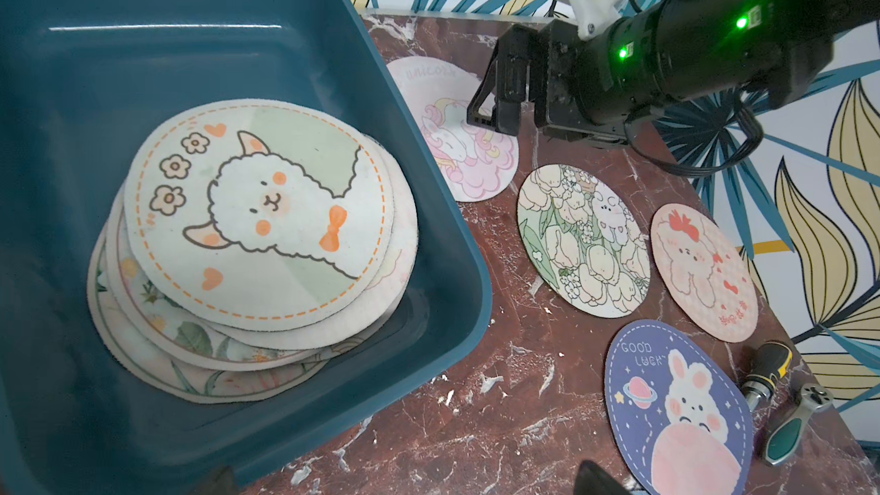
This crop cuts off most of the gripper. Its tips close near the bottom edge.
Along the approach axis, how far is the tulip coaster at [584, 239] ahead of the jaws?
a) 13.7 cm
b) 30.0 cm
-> b
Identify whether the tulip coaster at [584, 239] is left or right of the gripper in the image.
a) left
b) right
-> b
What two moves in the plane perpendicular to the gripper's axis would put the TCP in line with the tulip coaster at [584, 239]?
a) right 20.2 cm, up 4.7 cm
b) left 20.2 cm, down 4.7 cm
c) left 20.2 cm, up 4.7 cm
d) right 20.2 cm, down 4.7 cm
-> d
